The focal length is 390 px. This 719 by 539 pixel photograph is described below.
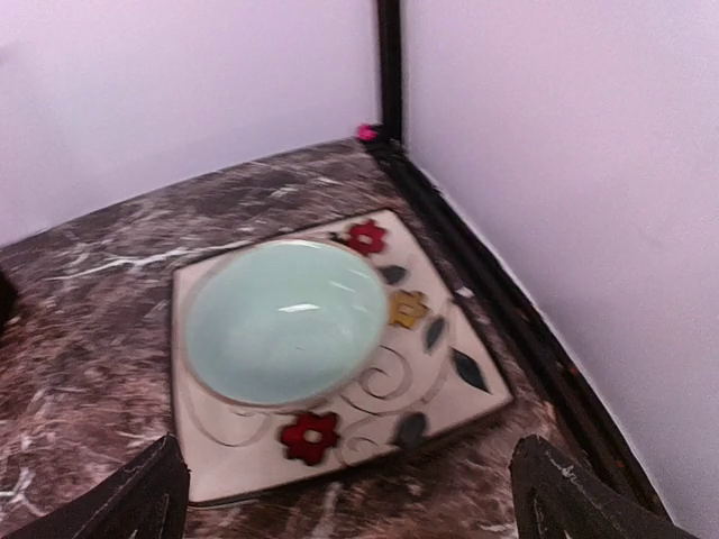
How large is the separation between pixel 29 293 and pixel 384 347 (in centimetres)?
40.2

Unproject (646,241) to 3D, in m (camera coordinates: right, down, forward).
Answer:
(0.188, -0.018, 0.193)

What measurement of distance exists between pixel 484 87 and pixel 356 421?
301 mm

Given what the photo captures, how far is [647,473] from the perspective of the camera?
0.673 ft

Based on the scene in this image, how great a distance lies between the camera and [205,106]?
0.435 m

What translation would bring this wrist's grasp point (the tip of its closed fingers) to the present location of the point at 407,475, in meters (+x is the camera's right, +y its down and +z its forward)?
(0.034, 0.069, 0.109)

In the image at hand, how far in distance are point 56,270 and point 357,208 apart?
0.358 metres

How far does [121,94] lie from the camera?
38.2 cm

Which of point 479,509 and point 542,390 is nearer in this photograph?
point 479,509

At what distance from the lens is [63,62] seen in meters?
0.324

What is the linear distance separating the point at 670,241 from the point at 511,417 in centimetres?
14.9

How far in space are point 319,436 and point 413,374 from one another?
0.235 ft

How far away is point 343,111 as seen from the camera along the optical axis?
509mm

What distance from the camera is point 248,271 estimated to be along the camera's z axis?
241 millimetres

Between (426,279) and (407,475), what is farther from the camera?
(426,279)

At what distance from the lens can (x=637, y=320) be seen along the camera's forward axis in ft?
0.699

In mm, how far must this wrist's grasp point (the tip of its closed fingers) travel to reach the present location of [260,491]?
127

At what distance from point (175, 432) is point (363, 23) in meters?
0.494

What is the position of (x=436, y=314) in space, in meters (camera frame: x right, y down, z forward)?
(0.062, 0.032, 0.267)

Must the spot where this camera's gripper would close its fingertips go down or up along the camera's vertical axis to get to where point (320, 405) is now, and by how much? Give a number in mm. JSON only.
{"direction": "down", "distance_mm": 33}

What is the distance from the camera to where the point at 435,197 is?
0.430 metres

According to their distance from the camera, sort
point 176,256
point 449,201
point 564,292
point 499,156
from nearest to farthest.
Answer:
point 564,292 < point 499,156 < point 176,256 < point 449,201

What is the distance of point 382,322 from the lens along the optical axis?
0.198m

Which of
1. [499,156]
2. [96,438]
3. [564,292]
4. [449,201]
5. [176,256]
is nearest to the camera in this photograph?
[96,438]

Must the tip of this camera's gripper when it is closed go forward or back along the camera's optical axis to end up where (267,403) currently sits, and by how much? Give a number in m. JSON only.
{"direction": "forward", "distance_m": 0.071}

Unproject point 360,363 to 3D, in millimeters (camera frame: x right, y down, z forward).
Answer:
(5, 45, 182)

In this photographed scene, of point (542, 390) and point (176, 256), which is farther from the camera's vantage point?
point (176, 256)
